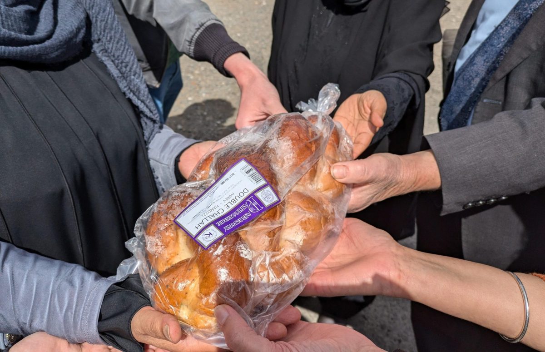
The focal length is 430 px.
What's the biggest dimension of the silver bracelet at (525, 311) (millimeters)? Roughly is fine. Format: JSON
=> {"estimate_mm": 74}
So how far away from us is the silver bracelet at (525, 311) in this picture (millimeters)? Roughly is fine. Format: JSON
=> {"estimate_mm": 484}
